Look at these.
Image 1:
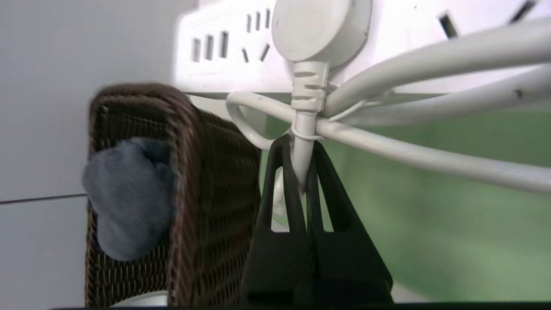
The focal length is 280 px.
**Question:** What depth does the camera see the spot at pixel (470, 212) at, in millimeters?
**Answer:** 140 millimeters

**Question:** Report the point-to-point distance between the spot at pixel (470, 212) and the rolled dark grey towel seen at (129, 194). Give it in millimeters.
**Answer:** 211 millimeters

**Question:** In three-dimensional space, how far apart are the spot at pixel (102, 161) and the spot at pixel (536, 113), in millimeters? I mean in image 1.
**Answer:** 255 millimeters

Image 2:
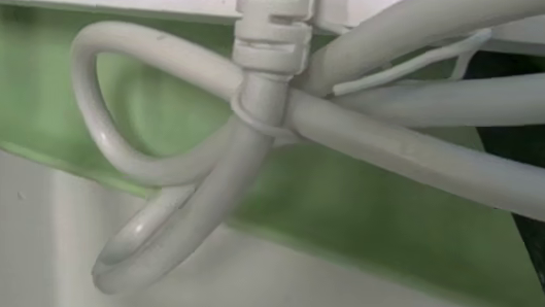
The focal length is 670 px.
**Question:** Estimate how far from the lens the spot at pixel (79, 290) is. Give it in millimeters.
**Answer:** 211 millimeters

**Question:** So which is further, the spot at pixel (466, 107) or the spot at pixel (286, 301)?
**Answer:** the spot at pixel (286, 301)

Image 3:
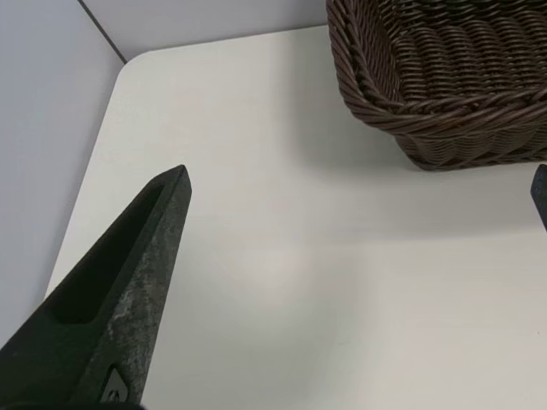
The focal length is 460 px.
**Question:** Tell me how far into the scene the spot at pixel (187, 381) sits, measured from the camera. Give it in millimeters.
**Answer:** 280 millimeters

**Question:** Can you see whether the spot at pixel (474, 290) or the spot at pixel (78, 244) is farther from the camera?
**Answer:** the spot at pixel (78, 244)

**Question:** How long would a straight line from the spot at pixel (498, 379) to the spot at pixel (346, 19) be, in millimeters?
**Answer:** 208 millimeters

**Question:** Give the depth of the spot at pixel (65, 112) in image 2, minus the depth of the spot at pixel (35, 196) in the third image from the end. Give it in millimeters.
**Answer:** -87 millimeters

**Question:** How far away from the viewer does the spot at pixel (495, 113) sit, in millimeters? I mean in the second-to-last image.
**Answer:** 89 millimeters

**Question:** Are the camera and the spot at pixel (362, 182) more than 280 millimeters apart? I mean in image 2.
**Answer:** no

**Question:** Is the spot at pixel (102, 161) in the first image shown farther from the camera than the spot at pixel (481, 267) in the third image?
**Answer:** no

